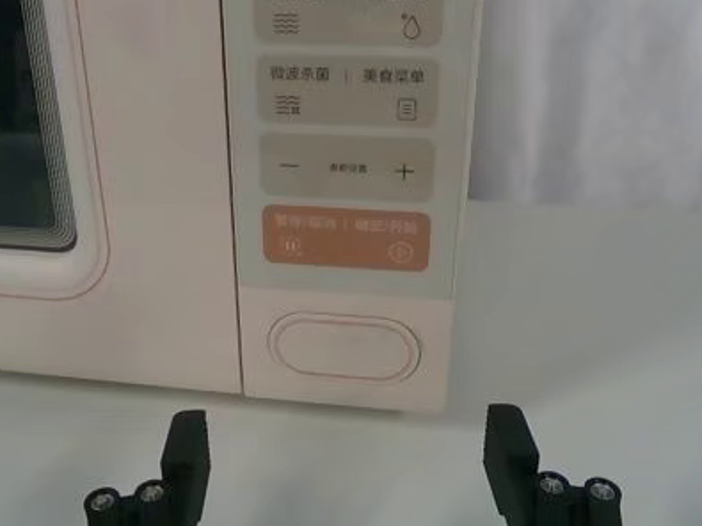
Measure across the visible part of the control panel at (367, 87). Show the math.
Actual size ≈ 7.9 cm
Opposite edges: (228, 87), (473, 87)
Apparent size = 473 − 228 = 245 px
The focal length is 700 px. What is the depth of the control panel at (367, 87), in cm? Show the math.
Distance = focal length × actual size / apparent size = 700 × 7.9 / 245 = 22.6 cm
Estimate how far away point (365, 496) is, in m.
0.25
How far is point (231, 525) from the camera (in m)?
0.24
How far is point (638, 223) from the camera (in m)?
0.46
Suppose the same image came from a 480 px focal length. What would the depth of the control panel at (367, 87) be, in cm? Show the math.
Distance = focal length × actual size / apparent size = 480 × 7.9 / 245 = 15.5 cm
